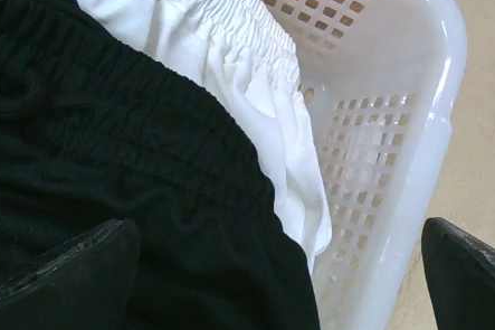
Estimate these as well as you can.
- Compute the distance from the fingertips to the basket at x=367, y=10.
- about 140 mm
